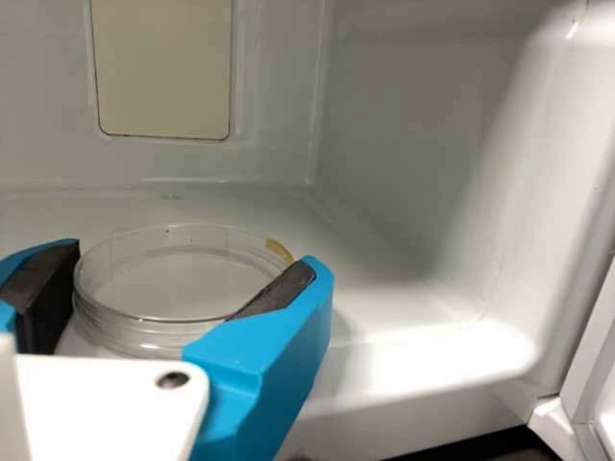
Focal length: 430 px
Input: Does the camera see the spot at pixel 103,179 at a greater distance than the spot at pixel 493,410? Return a boolean.
Output: true
Input: So how far away from us is the spot at pixel 546,165 in this picture? Tell me briefly.
Output: The spot at pixel 546,165 sits 18.4 centimetres from the camera.
Input: So how much further back is the spot at pixel 106,176 than the spot at pixel 508,73, then? Answer in a sentence.
Output: In this image, the spot at pixel 106,176 is behind the spot at pixel 508,73 by roughly 14.5 centimetres.
Input: How far does the camera sit from the spot at pixel 565,126? Answer in a sentence.
Output: From the lens, the spot at pixel 565,126 is about 17.5 centimetres away.
Input: distance camera the spot at pixel 519,380
Answer in a sentence.
Output: Along the camera's viewing axis, the spot at pixel 519,380 is 18.5 centimetres out.
Input: What is the distance between the spot at pixel 106,176 and the spot at pixel 519,380, measured point to point? Answer in a sentence.
Output: Between the spot at pixel 106,176 and the spot at pixel 519,380, the distance is 31.6 centimetres.
